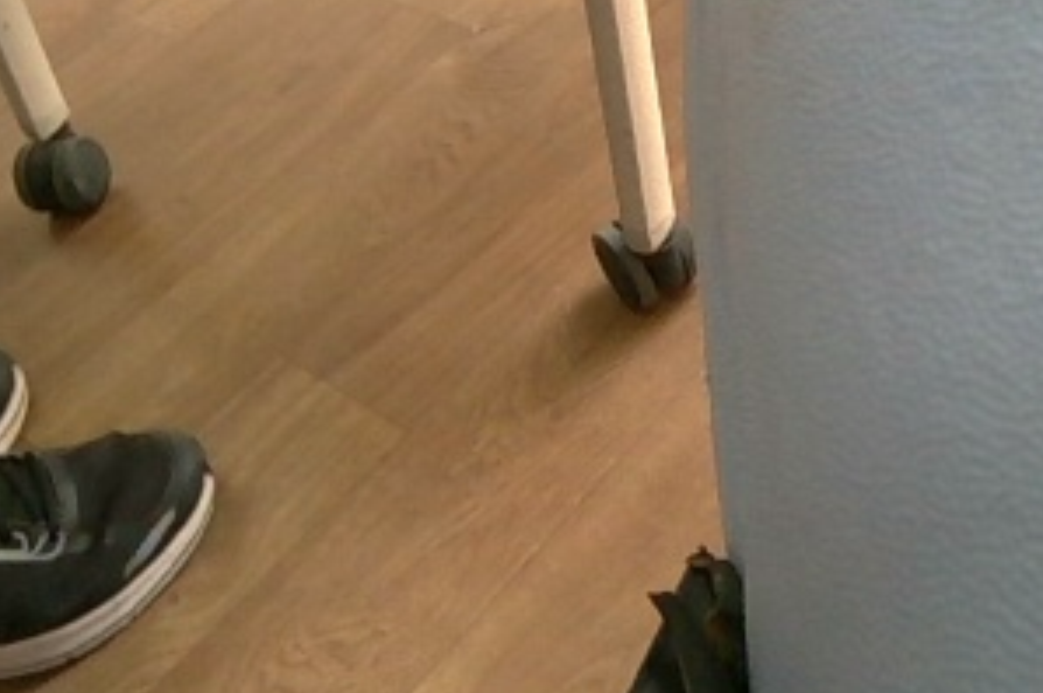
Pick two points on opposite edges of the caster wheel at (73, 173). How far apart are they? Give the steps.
Real span ≈ 5.6 cm
Edge pixels: (15, 173), (110, 173)
Apparent span = 110 - 15 = 95 px
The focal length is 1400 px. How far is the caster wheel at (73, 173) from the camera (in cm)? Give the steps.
Depth = focal length · real span / apparent span = 1400 · 5.6 / 95 = 82.5 cm
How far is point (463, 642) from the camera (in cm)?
64.1
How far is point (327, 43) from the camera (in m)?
0.991
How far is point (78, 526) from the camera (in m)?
0.676
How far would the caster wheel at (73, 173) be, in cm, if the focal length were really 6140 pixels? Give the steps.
Depth = focal length · real span / apparent span = 6140 · 5.6 / 95 = 361.9 cm
